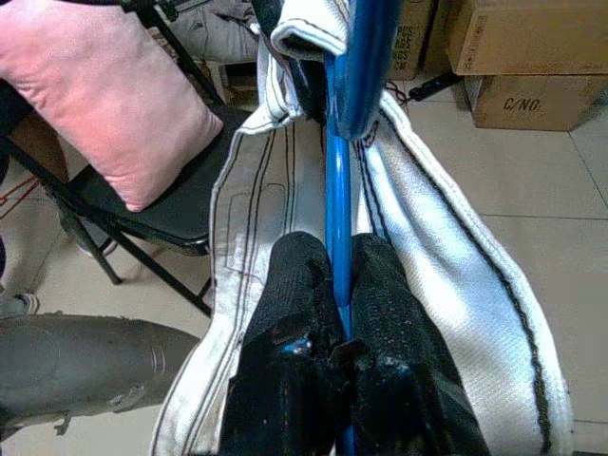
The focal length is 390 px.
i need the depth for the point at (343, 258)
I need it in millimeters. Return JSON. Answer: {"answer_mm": 79}
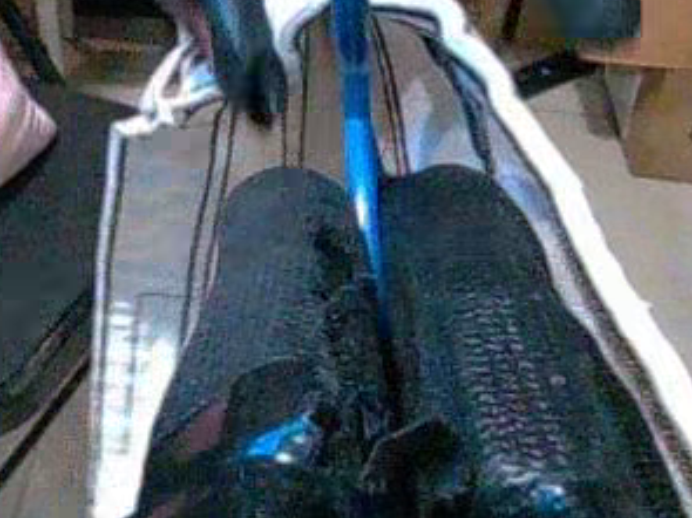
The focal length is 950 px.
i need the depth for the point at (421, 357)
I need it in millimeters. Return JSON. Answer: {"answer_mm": 69}
